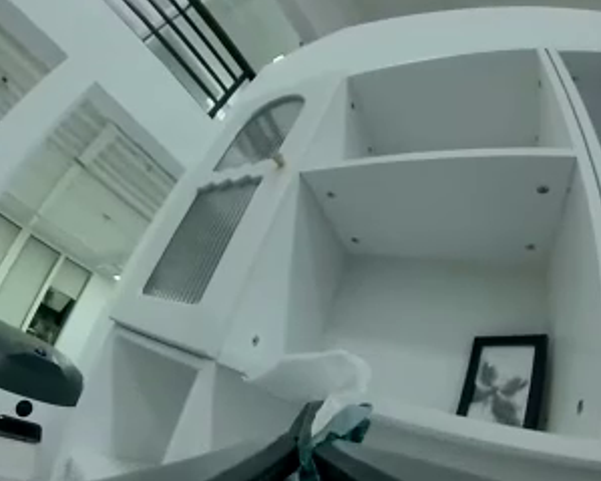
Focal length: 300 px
direct distance the surface at (123, 25)–the surface at (232, 139) (inches) = 64.8
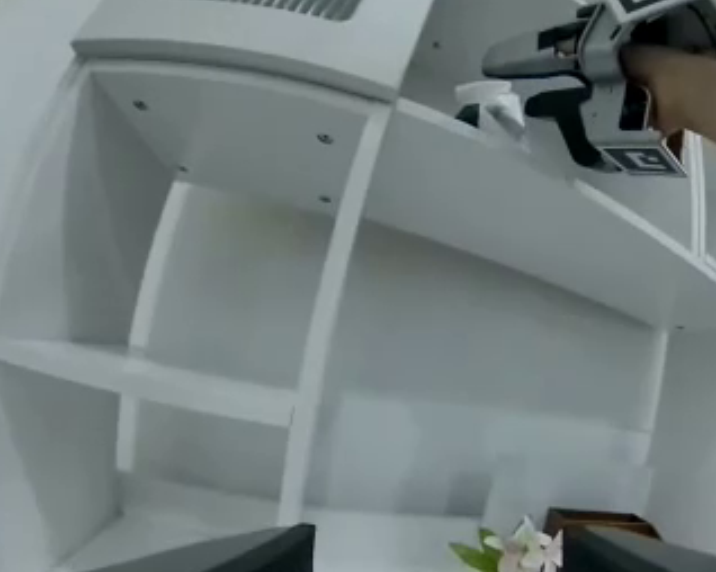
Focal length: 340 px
direct distance the surface at (473, 485)–the surface at (147, 483) (inches) = 20.3
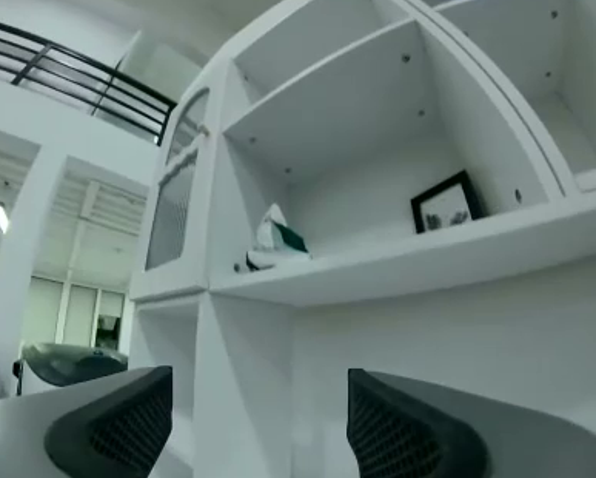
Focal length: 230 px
direct distance the surface at (368, 176)–the surface at (190, 42) (inches) = 139.0
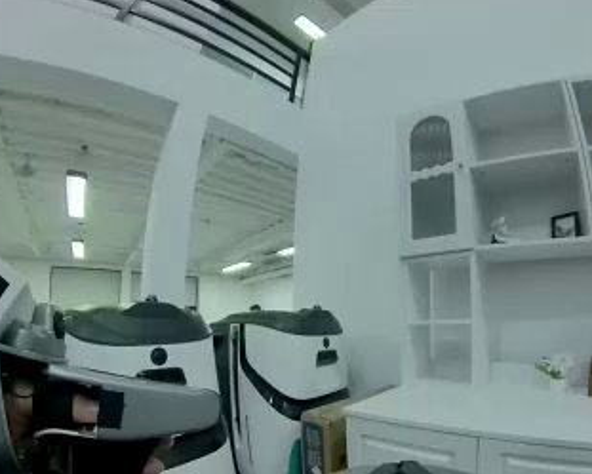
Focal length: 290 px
direct distance the surface at (200, 111)–the surface at (271, 160) (inches) = 28.2
